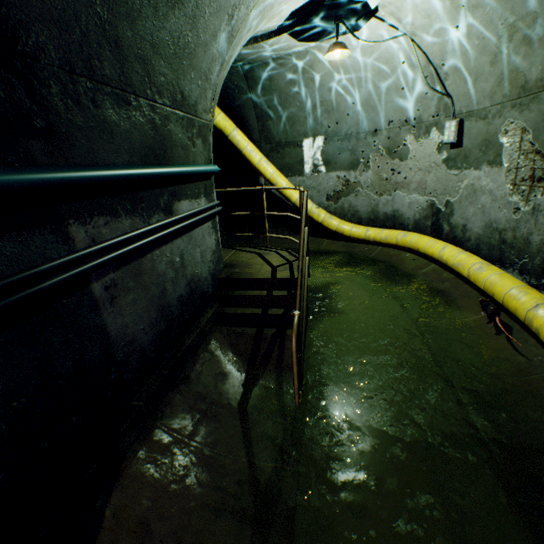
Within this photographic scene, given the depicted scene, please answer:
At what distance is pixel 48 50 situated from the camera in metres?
1.57

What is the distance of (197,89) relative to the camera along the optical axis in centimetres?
322

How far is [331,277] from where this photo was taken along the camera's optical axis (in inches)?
259

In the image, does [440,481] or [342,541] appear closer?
[342,541]

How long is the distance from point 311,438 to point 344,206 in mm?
6624

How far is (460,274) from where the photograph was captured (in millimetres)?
4891

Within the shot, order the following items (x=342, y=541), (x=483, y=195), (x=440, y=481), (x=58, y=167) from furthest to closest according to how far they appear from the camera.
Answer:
(x=483, y=195) > (x=440, y=481) > (x=342, y=541) > (x=58, y=167)

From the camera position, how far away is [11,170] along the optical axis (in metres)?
1.37

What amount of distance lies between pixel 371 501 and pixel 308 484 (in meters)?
0.52

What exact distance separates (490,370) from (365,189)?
17.9ft

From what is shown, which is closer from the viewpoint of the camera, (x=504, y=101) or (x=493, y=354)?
(x=493, y=354)

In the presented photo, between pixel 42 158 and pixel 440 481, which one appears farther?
pixel 440 481

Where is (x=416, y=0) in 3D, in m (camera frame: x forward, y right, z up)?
(3.97, 2.11, 3.96)

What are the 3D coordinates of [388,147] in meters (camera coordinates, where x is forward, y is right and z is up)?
(6.67, 2.85, 3.05)

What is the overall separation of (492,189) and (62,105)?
19.0ft

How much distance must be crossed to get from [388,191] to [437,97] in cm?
223

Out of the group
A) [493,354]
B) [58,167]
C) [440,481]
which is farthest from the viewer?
[493,354]

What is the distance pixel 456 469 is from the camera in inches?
93.7

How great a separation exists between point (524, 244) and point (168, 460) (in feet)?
17.3

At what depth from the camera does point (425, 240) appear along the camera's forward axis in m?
5.99

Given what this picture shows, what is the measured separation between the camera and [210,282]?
13.4 feet

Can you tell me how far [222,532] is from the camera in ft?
6.41

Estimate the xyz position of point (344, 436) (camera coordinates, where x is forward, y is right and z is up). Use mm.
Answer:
(2744, 733, -1659)
